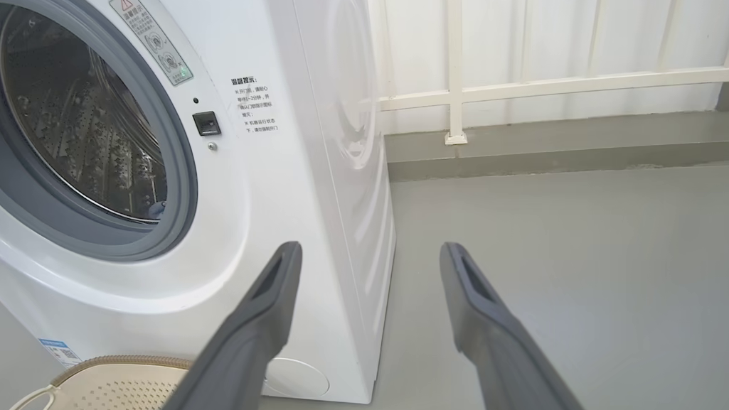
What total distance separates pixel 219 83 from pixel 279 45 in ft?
0.196

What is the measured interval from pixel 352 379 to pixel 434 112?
2.690 feet

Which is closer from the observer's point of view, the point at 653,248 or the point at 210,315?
the point at 210,315

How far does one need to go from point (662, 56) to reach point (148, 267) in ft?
4.015

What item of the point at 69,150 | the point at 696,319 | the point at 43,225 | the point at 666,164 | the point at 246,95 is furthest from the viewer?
the point at 666,164

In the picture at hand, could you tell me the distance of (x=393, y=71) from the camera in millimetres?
971

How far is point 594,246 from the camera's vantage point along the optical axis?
2.341 feet

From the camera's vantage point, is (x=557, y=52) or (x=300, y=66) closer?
(x=300, y=66)

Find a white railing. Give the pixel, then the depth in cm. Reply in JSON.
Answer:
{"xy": [547, 87], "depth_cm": 92.8}

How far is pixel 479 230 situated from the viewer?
2.679 feet

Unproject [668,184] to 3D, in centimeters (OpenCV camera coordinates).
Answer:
(75.0, -5.0, 83.0)

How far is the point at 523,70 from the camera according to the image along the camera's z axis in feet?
3.029

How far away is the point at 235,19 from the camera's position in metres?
0.244

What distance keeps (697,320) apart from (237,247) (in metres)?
0.702

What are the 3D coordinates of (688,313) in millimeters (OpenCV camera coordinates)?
(529, 178, 551)

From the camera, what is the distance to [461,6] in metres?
0.853

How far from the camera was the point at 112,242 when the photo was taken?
43.7 cm

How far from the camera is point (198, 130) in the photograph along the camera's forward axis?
0.315 metres
